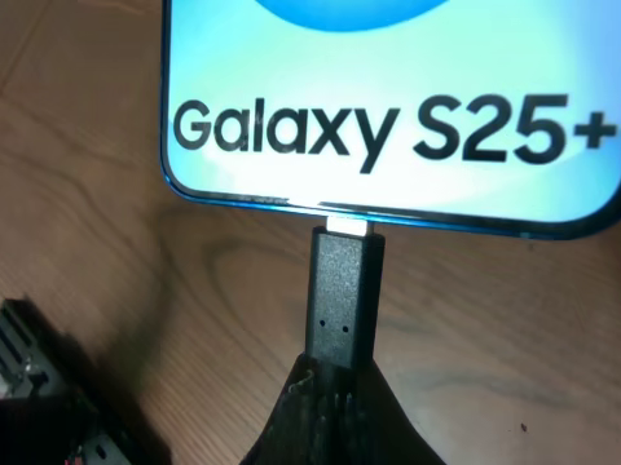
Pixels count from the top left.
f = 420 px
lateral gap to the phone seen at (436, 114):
right 19 mm
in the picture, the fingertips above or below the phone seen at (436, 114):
below
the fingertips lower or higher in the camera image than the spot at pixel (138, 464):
higher
